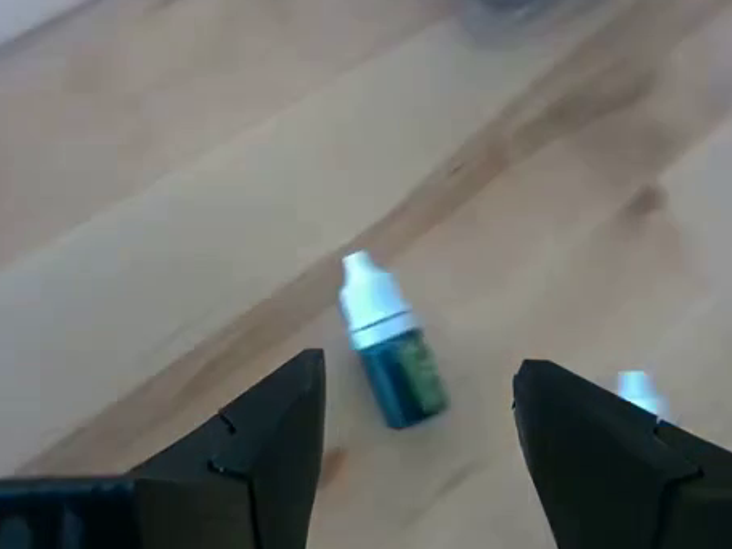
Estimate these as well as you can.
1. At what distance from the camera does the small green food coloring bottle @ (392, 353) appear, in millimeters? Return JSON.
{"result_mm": 137}
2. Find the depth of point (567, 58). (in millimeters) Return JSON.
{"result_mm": 194}
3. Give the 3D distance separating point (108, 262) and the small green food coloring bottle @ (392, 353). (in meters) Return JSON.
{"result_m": 0.078}
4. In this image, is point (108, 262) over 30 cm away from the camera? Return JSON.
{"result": false}
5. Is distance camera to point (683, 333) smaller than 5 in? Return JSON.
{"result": false}
